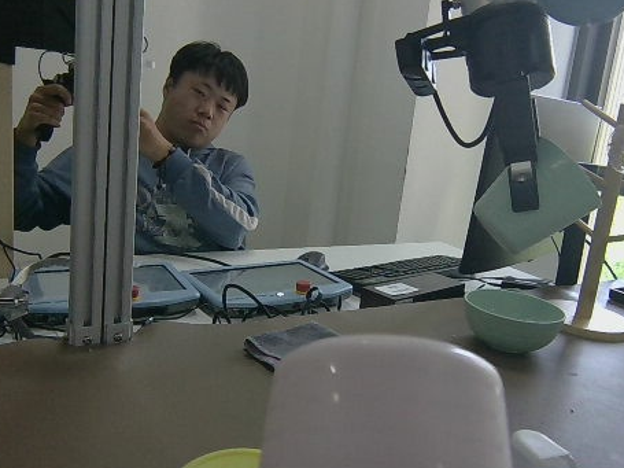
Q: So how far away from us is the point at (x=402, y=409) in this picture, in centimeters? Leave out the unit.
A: 9
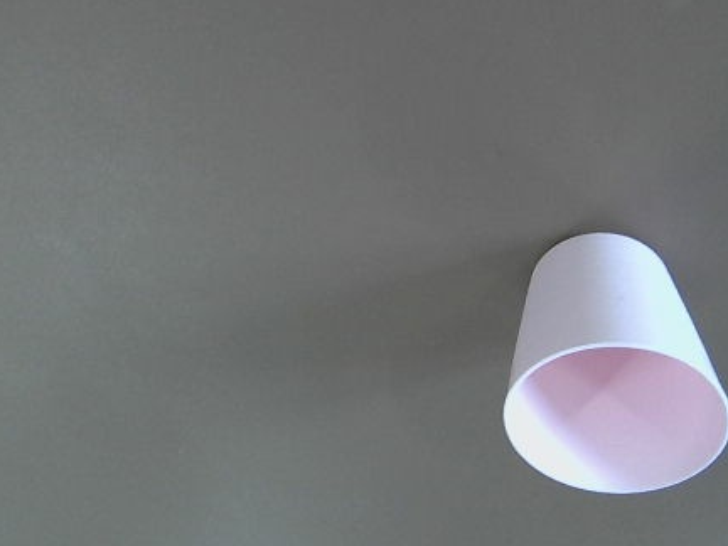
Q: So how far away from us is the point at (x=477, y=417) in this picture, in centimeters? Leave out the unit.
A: 41
